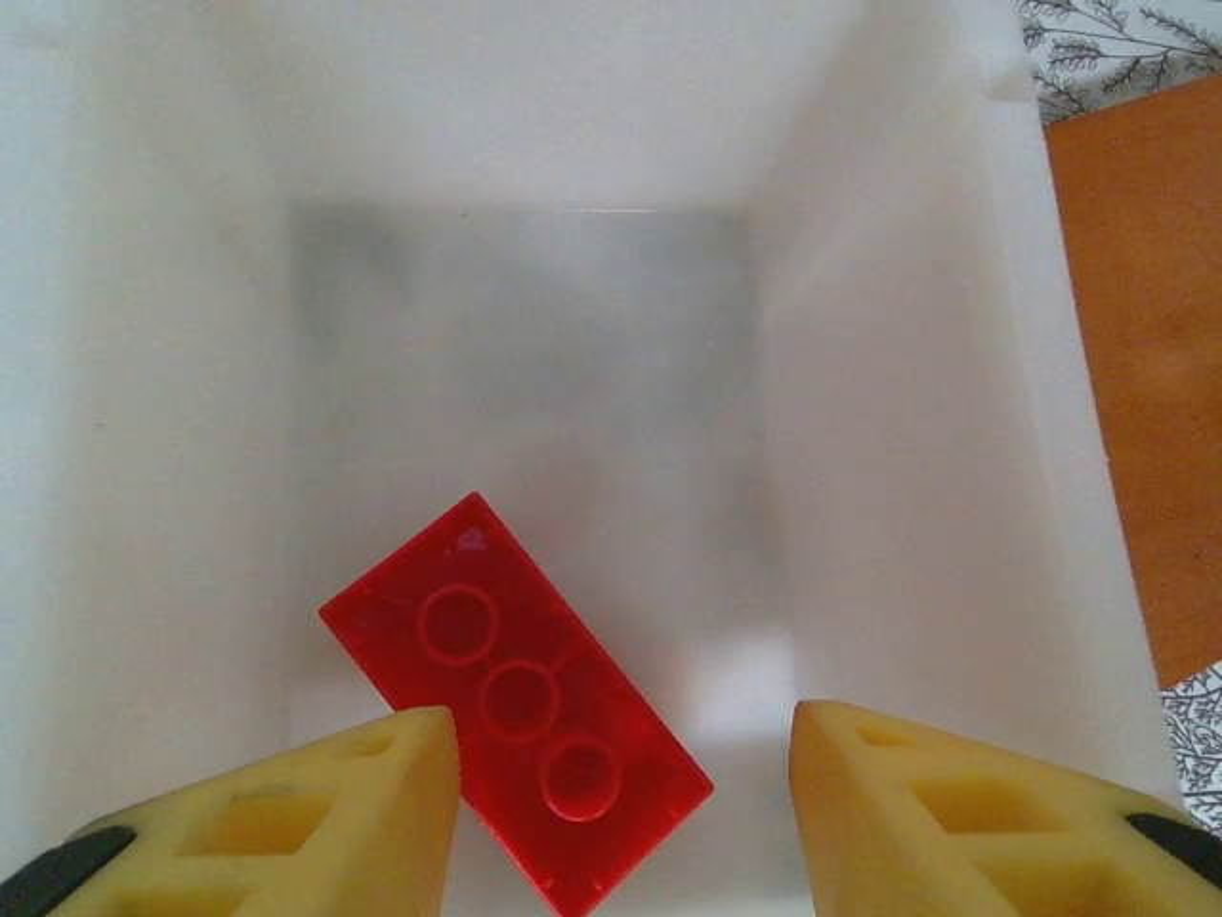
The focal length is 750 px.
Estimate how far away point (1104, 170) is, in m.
0.170
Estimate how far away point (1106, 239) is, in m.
0.167
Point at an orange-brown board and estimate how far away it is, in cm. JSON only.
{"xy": [1137, 383], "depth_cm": 16.0}
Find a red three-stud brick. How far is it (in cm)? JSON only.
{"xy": [518, 717], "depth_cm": 12.2}
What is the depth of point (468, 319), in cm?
15.6
